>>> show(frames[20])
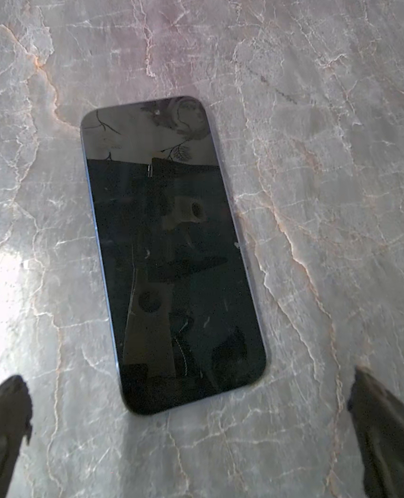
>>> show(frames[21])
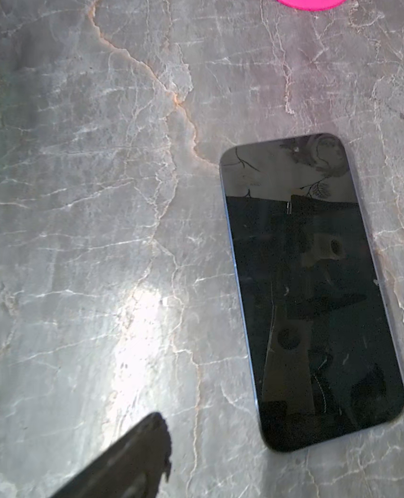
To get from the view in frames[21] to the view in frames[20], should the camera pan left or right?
Right
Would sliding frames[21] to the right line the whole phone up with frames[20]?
No
